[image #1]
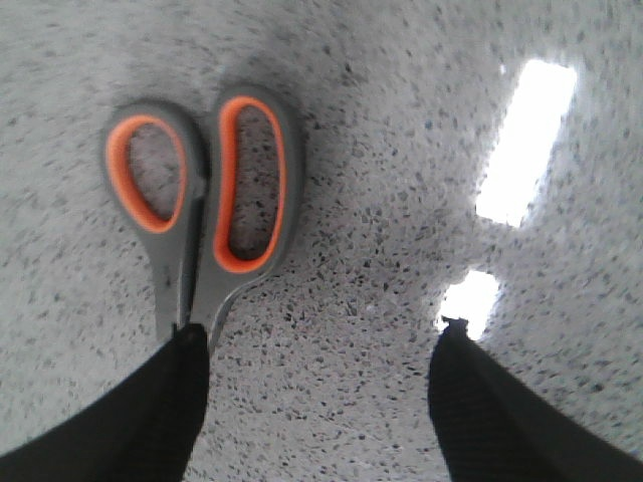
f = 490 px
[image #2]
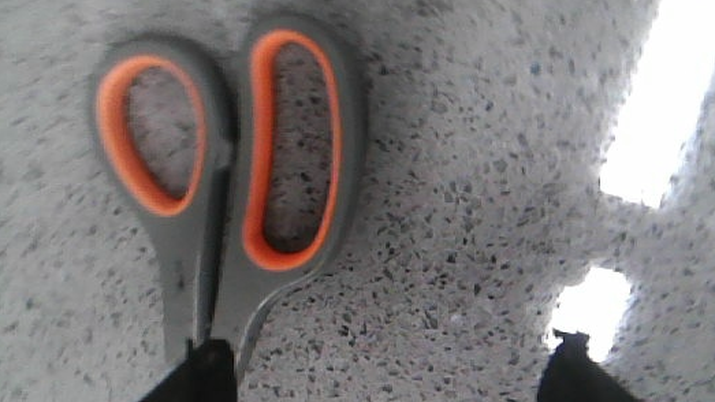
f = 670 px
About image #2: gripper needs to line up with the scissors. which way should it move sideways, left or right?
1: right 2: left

2

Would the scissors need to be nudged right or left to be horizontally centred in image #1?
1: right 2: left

1

